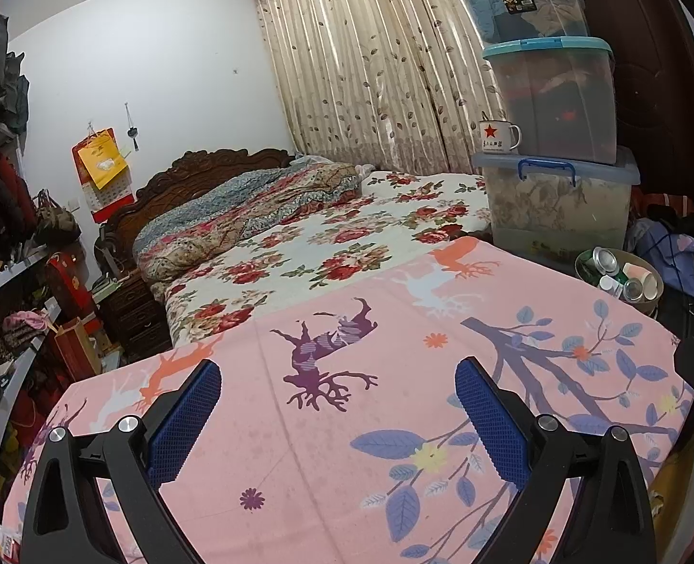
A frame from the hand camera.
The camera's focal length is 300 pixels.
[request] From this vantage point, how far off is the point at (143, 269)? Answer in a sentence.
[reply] The depth of the point at (143, 269) is 1.31 m.
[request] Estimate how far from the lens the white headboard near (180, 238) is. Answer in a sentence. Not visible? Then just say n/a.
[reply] n/a
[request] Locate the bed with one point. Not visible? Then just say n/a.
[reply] (348, 229)
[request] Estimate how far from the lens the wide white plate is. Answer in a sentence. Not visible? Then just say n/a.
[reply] n/a
